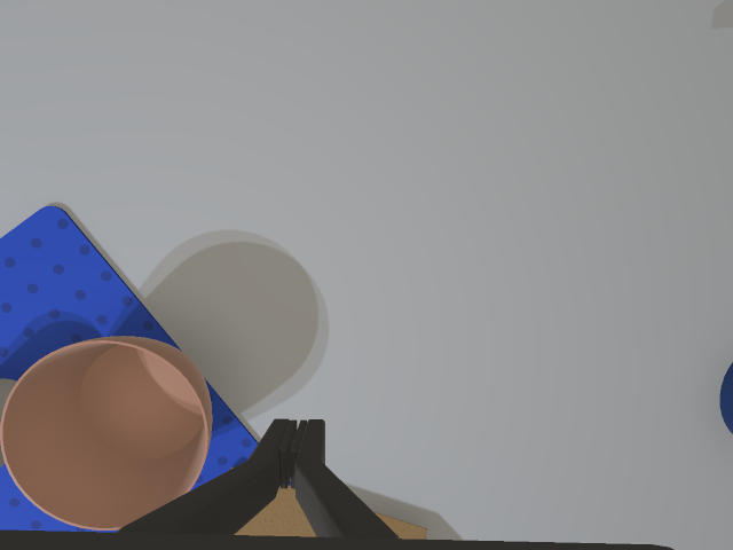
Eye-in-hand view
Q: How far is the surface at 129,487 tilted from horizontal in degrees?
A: ~74 degrees.
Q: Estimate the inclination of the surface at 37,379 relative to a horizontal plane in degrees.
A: ~81 degrees.
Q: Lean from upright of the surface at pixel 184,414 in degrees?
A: ~90 degrees.
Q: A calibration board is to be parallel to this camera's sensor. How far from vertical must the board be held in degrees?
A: ~82 degrees.
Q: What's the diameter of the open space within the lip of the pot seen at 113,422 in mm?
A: ~108 millimetres.
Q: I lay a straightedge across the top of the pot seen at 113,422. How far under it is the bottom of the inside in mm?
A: ~53 millimetres.
